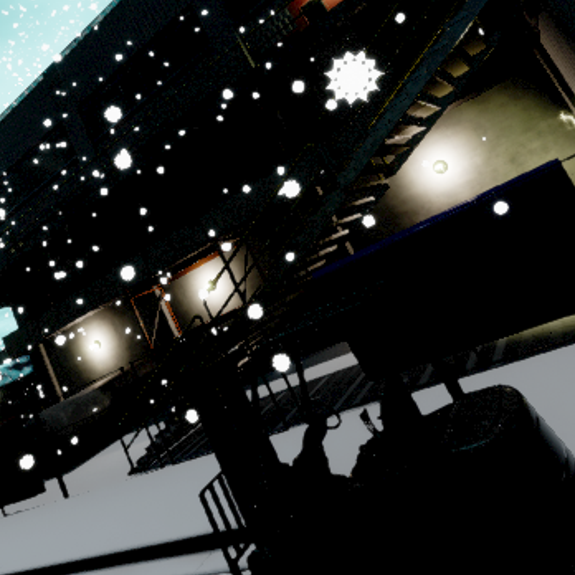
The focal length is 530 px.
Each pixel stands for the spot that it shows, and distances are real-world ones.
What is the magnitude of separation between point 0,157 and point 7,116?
208 centimetres

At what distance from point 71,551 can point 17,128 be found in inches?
805

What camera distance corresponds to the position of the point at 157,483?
10153mm

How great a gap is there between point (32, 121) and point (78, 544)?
19537mm

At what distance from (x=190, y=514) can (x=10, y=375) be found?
71.4m

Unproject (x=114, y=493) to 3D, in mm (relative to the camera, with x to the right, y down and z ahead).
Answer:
(-3462, 3912, 10908)

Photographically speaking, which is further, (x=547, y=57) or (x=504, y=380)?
(x=547, y=57)

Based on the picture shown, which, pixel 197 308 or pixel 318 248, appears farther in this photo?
pixel 197 308

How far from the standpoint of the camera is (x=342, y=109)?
16.3 meters

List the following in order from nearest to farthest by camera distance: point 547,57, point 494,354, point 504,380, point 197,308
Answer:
point 504,380, point 494,354, point 547,57, point 197,308

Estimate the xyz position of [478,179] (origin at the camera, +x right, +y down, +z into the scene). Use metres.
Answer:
(5.28, -3.19, 15.33)

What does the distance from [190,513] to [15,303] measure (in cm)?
2085

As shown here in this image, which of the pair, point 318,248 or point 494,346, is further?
point 318,248

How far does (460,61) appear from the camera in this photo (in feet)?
30.3

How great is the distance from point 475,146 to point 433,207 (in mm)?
2063

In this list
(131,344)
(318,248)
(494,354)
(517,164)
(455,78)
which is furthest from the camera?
(131,344)

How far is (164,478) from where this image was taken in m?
10.3

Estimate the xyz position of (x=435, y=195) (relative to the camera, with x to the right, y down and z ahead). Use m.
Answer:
(4.25, -2.84, 15.90)

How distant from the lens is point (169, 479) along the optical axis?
10003mm

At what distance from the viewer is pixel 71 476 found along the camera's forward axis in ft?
52.0

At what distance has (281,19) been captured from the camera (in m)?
16.3

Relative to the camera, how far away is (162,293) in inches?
821

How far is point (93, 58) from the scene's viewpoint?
1989 centimetres
